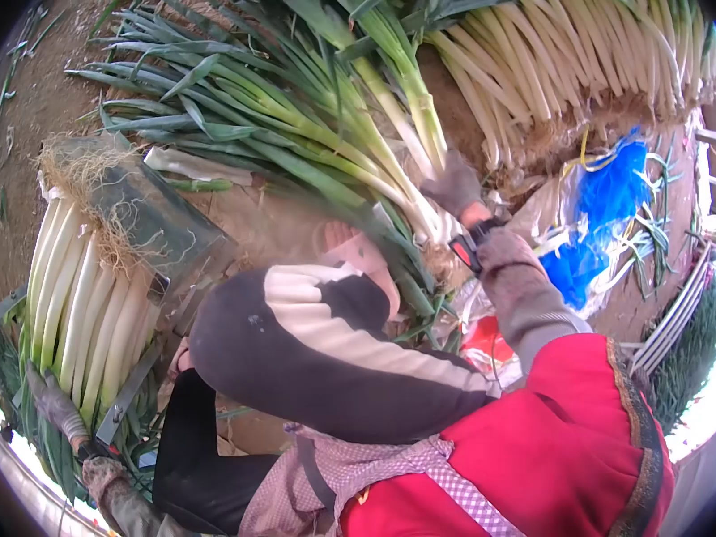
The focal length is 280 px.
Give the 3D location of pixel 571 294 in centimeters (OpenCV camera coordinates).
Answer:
(70.8, 9.6, 71.1)

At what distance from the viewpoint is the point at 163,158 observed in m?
0.435

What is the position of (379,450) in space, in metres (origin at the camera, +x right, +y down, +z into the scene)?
(0.024, 0.212, 0.267)

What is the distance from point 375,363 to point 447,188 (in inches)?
12.07

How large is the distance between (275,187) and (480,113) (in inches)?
18.18

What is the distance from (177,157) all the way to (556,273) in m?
0.977

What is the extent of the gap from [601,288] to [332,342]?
3.822 feet

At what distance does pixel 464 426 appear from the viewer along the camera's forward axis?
8.49 inches

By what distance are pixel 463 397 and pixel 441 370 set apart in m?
0.047

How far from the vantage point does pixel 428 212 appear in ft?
1.745

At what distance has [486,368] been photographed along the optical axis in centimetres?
81.8

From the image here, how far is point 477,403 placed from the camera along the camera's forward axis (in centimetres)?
28.8

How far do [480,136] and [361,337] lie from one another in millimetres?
544

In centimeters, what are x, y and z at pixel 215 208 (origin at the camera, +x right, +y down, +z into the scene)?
(-30.2, -12.3, 51.6)

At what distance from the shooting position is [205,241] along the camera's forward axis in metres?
0.321

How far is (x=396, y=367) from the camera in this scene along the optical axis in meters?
0.236

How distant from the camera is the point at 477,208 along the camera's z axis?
392mm

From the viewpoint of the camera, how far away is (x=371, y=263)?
54.0 cm
